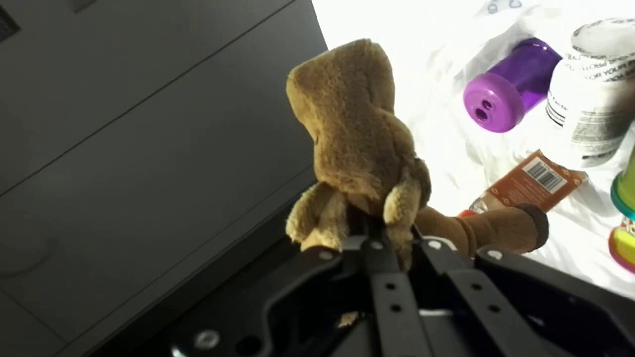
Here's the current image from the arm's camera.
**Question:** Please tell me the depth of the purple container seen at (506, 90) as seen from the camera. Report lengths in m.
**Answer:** 0.239 meters

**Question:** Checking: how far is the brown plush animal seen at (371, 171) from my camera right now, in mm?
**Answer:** 145 millimeters

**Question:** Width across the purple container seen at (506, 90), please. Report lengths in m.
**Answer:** 0.039 meters

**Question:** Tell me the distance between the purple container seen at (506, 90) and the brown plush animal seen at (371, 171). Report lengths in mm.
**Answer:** 150 millimeters

